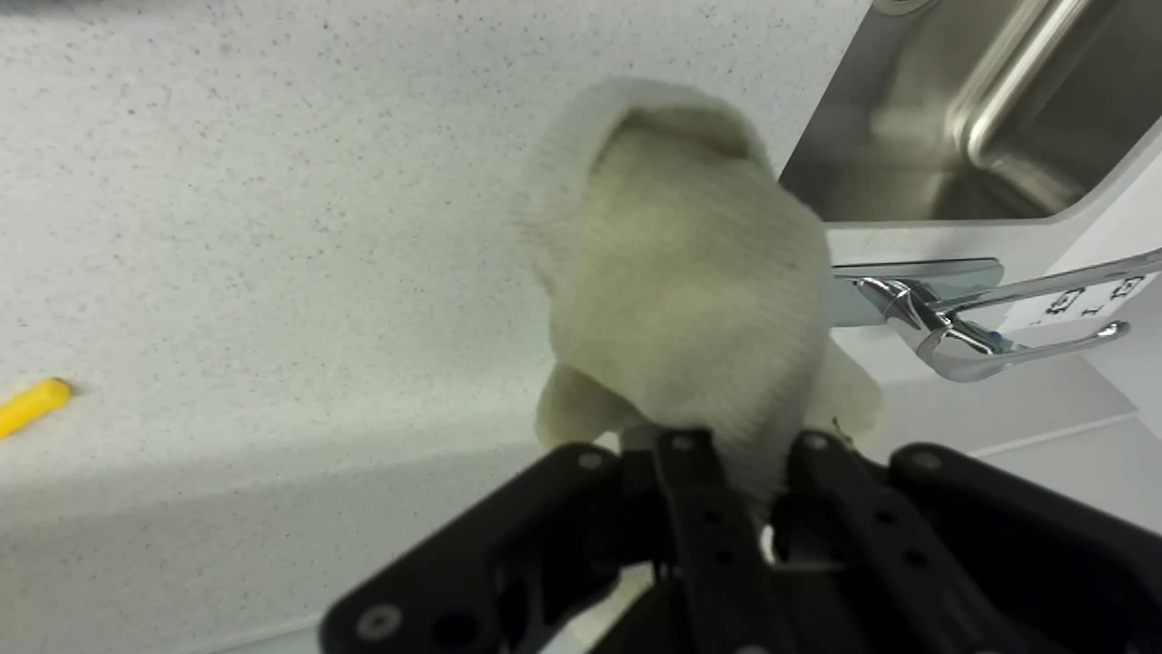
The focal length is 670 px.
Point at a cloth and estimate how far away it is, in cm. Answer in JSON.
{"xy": [689, 290], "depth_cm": 13.3}
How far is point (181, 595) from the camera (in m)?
0.395
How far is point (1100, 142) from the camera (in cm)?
57.1
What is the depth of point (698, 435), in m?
0.131
